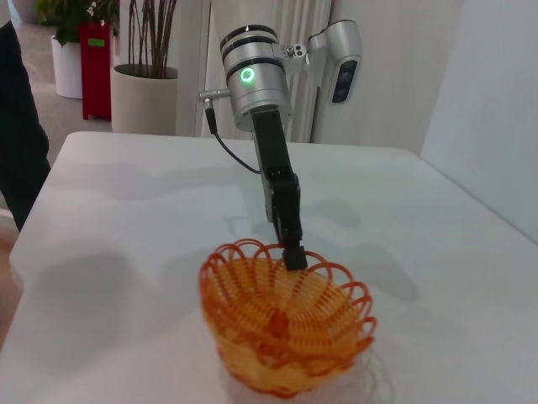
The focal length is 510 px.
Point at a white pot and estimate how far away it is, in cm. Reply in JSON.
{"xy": [65, 56], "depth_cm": 328.7}
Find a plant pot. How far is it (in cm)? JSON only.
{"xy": [145, 103], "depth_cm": 220.1}
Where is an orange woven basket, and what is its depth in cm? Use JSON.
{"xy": [290, 330], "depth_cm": 37.2}
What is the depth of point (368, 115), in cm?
145.5
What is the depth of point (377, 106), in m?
1.41
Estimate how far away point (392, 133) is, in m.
1.30
